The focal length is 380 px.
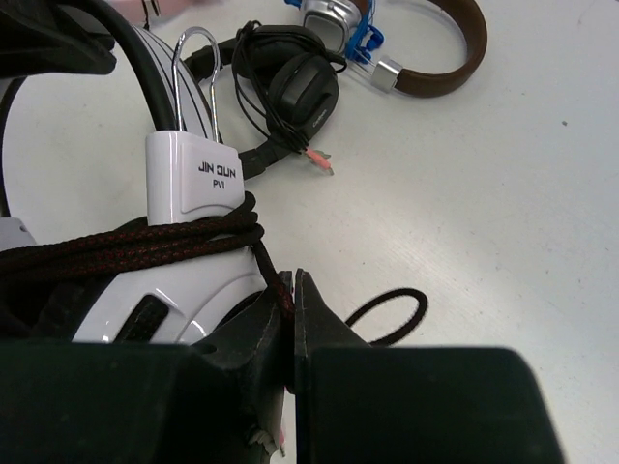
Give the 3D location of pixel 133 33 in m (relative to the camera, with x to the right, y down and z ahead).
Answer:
(-0.063, -0.073, 0.133)

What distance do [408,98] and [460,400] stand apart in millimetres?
444

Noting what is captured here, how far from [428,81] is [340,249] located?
0.205 m

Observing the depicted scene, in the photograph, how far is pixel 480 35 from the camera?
1.377 feet

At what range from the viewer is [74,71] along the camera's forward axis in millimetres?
189

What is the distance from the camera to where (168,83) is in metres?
0.133

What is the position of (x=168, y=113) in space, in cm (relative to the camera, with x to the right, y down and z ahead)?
(-4.8, -4.2, 12.9)

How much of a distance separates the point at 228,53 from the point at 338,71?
11.9 cm

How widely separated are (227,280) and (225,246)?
0.012 metres

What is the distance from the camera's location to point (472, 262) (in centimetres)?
36.2

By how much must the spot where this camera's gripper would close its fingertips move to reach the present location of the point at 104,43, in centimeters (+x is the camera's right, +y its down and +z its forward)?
(-9.5, -11.3, 3.6)

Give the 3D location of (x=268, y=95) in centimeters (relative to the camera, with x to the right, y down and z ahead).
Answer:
(-3.8, -13.1, 34.8)

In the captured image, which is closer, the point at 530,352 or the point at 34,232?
the point at 530,352

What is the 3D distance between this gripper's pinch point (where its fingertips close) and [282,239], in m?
0.220

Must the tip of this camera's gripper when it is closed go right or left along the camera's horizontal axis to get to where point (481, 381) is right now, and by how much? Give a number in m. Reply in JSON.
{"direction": "right", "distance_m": 0.020}

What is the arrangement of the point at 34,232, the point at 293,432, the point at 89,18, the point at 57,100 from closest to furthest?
the point at 293,432 → the point at 89,18 → the point at 34,232 → the point at 57,100

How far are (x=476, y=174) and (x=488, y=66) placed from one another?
0.151m

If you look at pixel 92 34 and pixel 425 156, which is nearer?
pixel 92 34

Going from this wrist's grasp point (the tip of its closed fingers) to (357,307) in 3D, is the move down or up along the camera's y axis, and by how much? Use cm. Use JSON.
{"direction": "down", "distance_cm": 4.8}

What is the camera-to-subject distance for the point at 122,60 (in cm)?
44.3

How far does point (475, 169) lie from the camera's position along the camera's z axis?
39.7 centimetres

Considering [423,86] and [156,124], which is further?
[423,86]

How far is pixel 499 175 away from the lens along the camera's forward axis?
395 mm

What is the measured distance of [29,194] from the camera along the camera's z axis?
38.2 centimetres

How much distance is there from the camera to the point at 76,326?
0.105 metres

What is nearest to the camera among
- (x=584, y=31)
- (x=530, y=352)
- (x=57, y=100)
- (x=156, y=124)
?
(x=156, y=124)

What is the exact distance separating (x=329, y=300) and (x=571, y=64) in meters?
0.409
